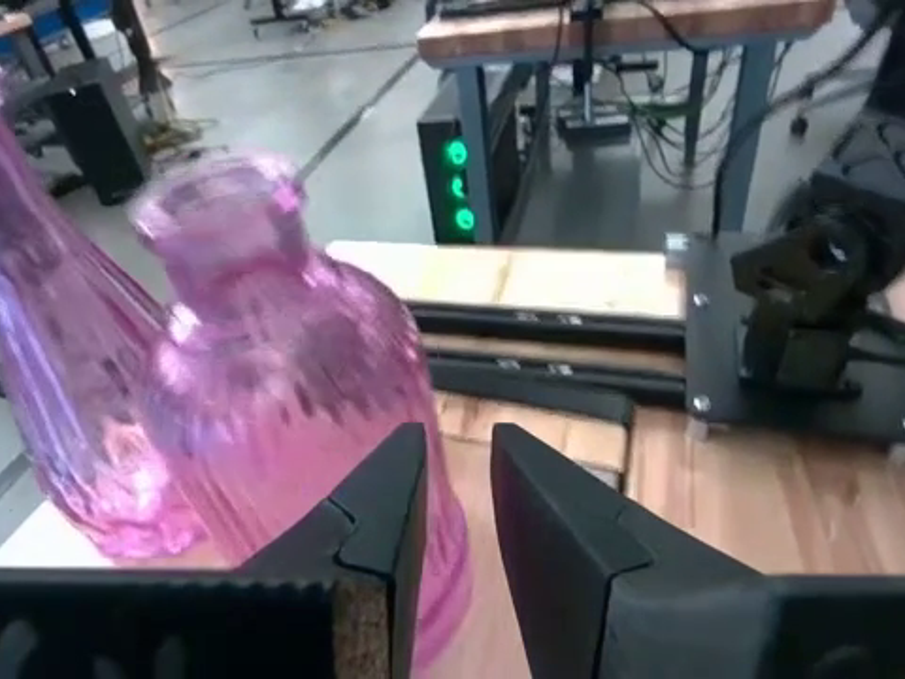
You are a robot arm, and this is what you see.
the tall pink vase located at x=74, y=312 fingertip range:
118 mm
